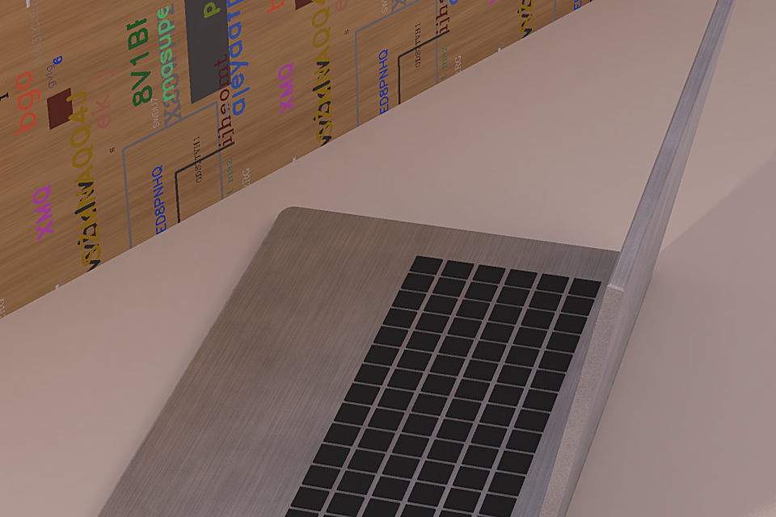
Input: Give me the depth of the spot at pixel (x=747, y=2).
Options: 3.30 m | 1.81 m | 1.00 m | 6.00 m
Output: 1.81 m
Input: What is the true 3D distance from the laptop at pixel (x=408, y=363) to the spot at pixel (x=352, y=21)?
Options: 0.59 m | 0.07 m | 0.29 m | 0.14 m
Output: 0.29 m
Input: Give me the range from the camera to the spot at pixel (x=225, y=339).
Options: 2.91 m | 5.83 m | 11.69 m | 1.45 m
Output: 1.45 m
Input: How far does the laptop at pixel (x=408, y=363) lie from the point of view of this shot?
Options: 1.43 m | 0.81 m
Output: 1.43 m
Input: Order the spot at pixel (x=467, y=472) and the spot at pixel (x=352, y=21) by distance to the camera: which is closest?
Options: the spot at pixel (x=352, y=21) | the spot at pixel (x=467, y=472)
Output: the spot at pixel (x=467, y=472)
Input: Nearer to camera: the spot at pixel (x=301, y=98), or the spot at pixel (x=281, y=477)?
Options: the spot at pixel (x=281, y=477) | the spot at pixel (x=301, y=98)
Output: the spot at pixel (x=281, y=477)
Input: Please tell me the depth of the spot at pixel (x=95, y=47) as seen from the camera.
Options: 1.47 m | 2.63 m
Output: 1.47 m
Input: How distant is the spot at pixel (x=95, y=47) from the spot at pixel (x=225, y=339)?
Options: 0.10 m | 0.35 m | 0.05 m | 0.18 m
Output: 0.18 m
